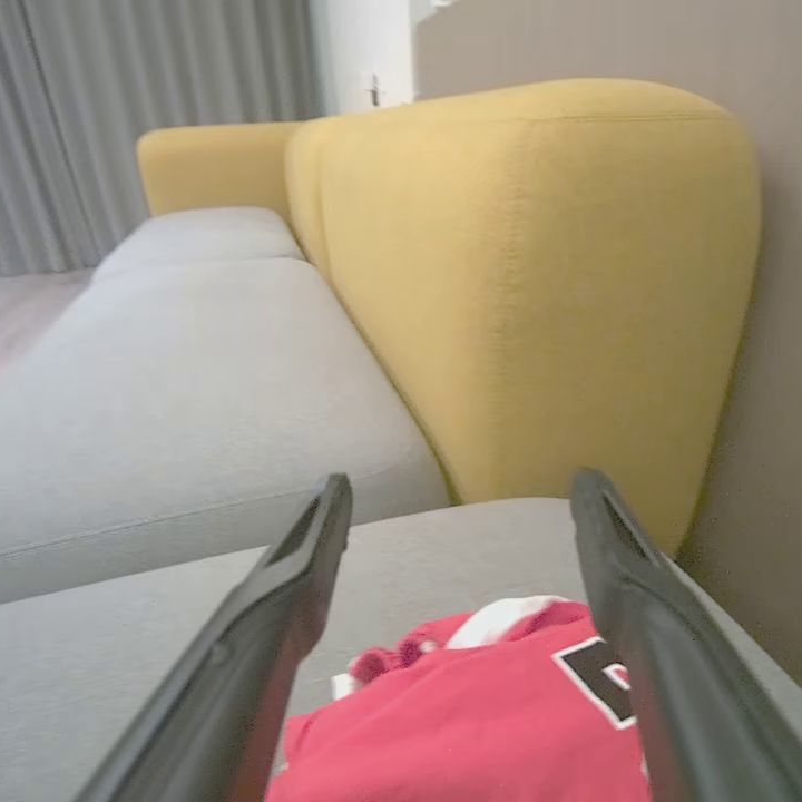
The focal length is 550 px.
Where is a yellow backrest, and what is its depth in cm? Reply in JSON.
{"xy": [524, 218], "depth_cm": 46.0}
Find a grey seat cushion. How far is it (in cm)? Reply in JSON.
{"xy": [197, 393], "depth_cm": 66.3}
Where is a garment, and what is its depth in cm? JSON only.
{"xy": [483, 714], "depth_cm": 22.4}
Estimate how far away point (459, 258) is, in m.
0.523
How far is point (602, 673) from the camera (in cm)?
24.6
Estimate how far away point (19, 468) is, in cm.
53.9
